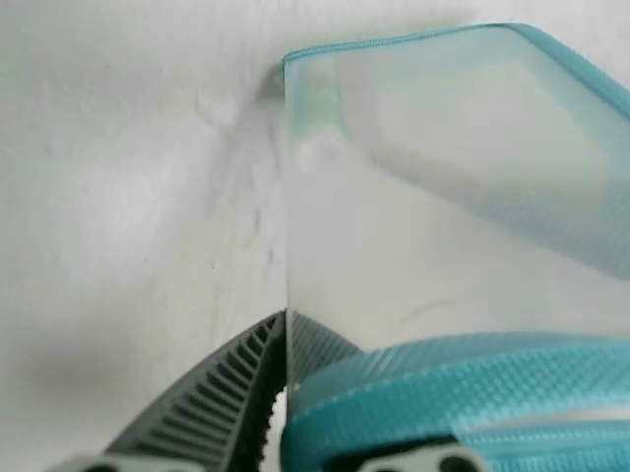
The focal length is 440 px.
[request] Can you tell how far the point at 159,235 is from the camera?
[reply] The point at 159,235 sits about 25.4 cm away.
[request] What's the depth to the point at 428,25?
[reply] The depth is 23.0 cm.
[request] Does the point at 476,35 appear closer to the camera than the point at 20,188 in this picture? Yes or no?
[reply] Yes.
